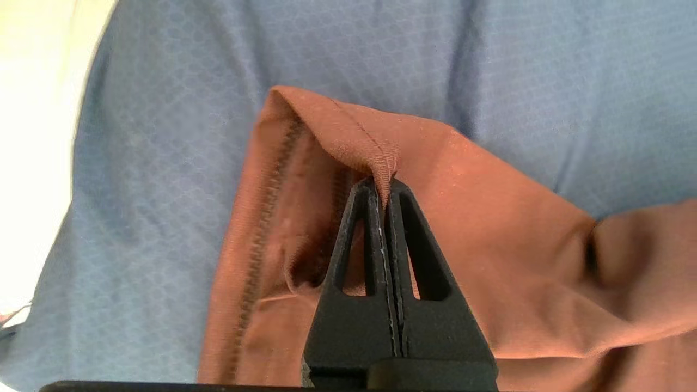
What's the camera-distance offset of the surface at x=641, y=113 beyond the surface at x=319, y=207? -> About 4.0 inches
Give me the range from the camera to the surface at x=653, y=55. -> About 10.6 inches
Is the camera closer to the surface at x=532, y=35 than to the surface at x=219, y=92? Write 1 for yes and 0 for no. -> 0
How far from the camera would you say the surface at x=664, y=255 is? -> About 8.5 inches
